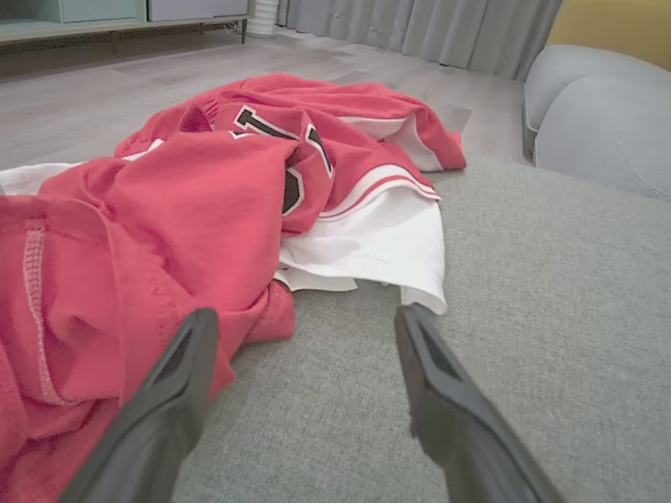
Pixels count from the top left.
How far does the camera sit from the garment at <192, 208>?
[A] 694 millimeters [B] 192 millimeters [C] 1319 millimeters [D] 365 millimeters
B

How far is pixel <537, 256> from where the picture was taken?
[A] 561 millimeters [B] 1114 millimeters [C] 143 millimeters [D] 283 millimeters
D

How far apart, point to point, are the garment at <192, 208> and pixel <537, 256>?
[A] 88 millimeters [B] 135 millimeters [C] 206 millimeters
C

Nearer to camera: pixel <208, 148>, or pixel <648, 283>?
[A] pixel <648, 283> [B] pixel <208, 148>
B

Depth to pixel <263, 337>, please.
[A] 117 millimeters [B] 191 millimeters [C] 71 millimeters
B

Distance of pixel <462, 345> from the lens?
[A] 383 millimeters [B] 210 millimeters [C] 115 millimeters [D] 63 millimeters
B

